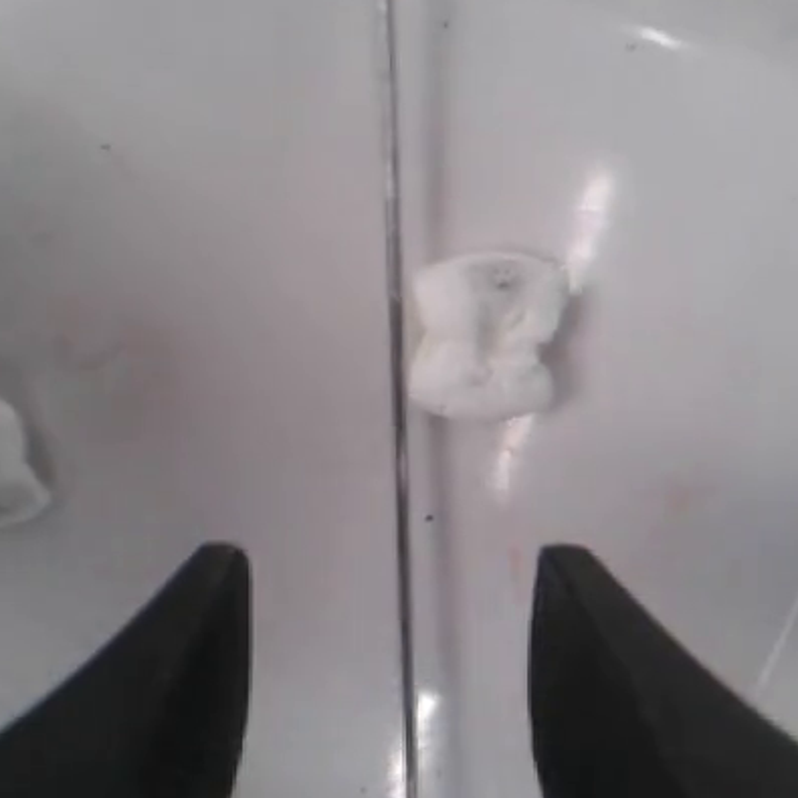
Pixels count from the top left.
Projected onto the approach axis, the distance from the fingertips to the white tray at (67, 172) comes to 0.078 m.
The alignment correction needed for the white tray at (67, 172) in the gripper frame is 0.058 m left and 0.040 m up.
